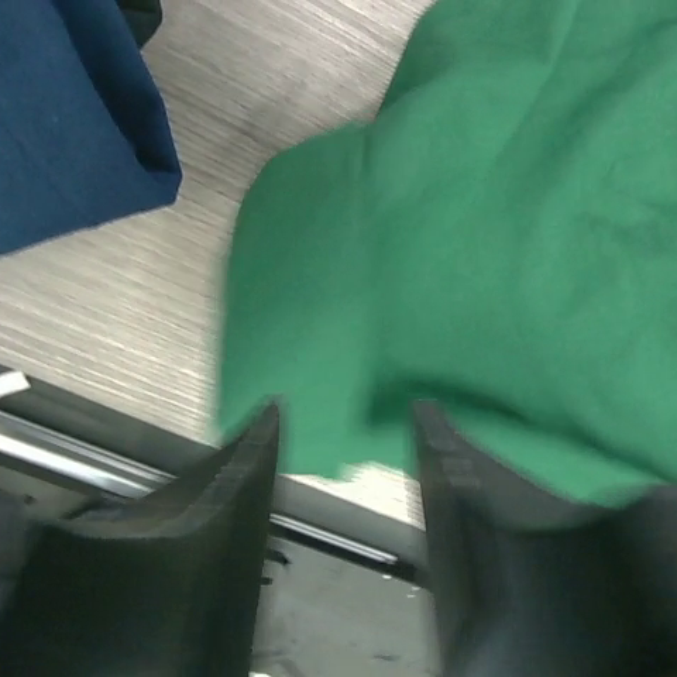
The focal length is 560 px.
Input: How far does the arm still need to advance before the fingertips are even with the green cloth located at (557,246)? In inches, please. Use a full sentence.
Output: Along the tool axis, the green cloth located at (557,246) sits beyond the tool tip by 5.5 inches.
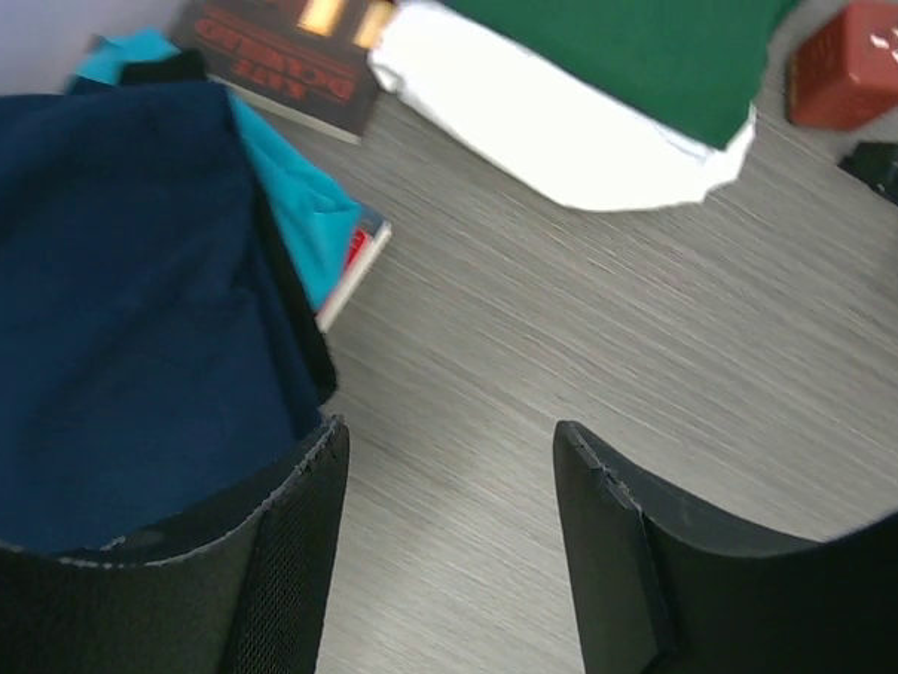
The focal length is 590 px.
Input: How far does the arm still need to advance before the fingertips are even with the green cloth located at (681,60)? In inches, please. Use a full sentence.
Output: Along the tool axis, the green cloth located at (681,60) sits beyond the tool tip by 10.7 inches.
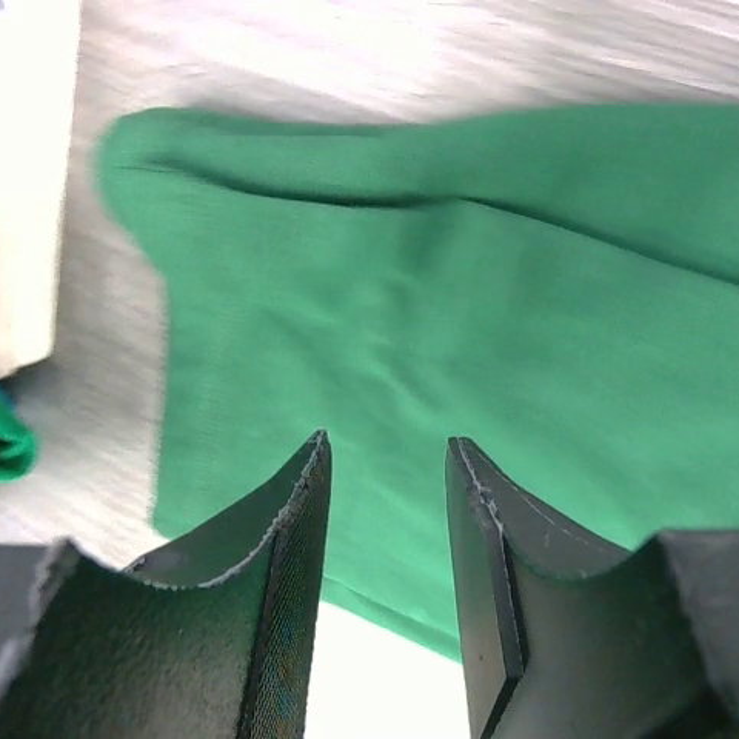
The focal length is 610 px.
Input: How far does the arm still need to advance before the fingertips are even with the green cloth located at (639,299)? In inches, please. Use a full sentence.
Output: Along the tool axis, the green cloth located at (639,299) sits beyond the tool tip by 1.4 inches.
